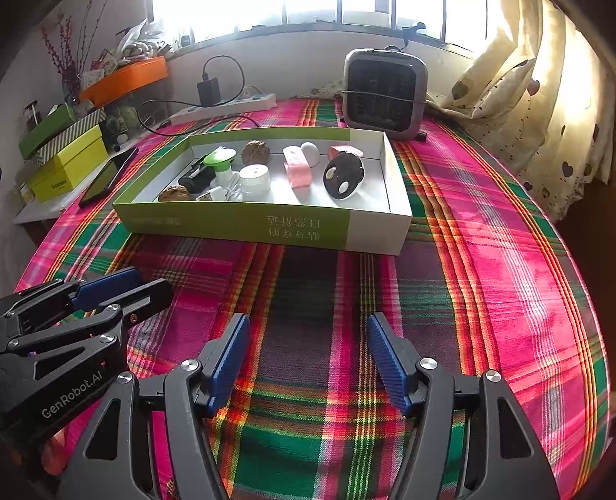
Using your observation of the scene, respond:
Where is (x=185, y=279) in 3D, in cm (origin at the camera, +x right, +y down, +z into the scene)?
(-8.2, 1.5, 14.7)

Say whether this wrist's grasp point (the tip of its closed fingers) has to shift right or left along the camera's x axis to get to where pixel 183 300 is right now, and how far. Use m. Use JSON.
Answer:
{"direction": "left", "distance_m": 0.080}

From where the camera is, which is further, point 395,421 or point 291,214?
point 291,214

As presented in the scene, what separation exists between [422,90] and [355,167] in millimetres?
184

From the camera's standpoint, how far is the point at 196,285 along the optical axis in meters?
0.144

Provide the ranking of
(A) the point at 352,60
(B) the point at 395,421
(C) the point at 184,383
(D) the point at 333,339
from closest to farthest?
(C) the point at 184,383 < (B) the point at 395,421 < (D) the point at 333,339 < (A) the point at 352,60

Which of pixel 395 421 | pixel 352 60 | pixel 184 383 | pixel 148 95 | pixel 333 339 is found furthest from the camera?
pixel 148 95

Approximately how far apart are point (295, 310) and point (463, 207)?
186 mm

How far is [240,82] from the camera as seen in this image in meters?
0.500

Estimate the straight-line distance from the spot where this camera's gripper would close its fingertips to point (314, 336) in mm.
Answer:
10

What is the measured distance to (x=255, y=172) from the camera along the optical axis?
19.5 cm

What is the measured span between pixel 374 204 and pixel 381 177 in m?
0.047

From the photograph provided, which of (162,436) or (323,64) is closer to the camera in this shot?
(162,436)

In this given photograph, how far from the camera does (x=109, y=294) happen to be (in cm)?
11.5

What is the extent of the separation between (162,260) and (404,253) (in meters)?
0.180

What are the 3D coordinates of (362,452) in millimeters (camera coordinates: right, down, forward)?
(26, 89, 78)

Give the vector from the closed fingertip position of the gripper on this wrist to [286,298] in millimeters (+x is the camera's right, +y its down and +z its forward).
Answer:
(-12, -13, 7)

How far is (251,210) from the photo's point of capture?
14.1 centimetres

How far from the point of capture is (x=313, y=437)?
0.085 metres

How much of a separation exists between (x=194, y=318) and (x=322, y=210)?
99mm

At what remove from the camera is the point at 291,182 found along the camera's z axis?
0.198m

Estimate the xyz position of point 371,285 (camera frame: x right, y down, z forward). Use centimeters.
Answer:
(4.0, 1.7, 14.0)

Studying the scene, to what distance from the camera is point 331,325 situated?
0.124m

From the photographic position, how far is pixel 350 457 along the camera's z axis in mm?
77

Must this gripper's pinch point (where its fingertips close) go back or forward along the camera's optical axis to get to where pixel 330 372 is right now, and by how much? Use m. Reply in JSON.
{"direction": "back", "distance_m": 0.022}

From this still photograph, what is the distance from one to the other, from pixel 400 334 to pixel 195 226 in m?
0.154

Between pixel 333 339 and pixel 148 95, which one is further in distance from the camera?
pixel 148 95
